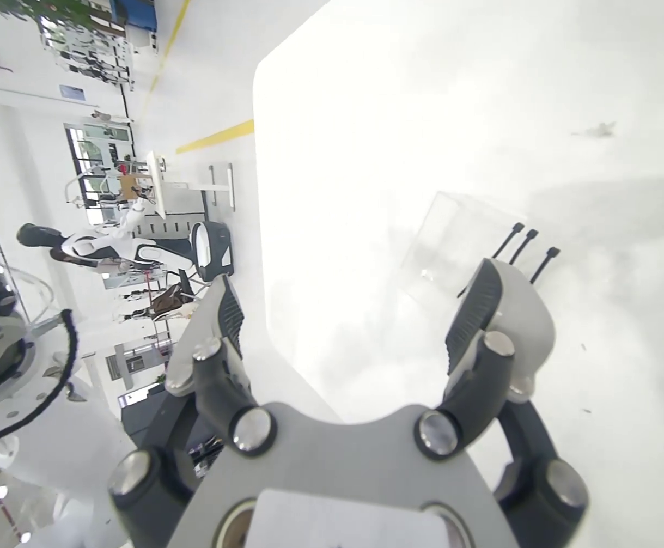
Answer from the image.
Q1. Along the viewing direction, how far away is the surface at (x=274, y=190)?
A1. Roughly 460 mm.

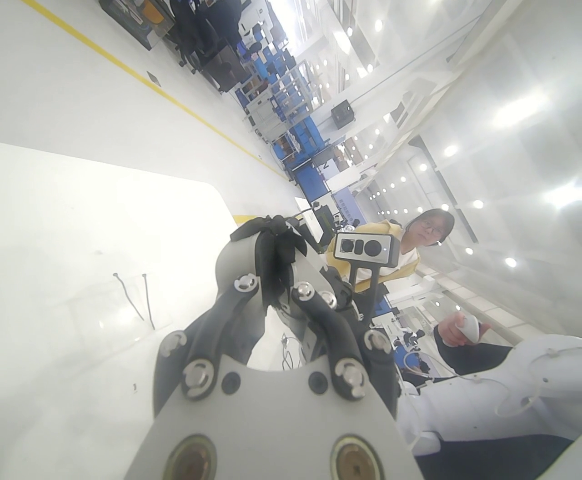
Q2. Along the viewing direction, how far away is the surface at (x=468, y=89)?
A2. Roughly 6263 mm.

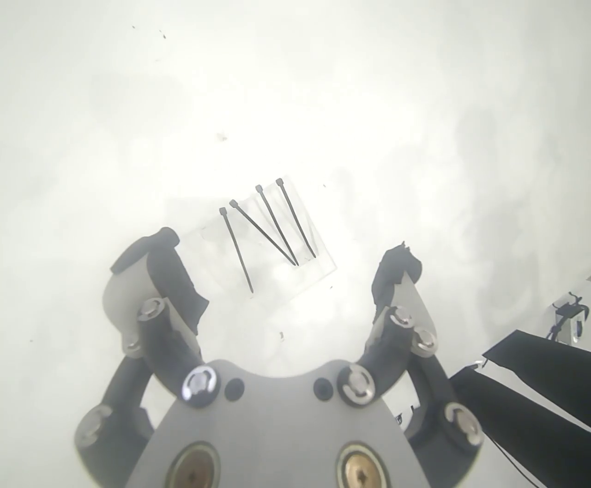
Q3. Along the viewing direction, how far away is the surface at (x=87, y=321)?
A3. Roughly 184 mm.

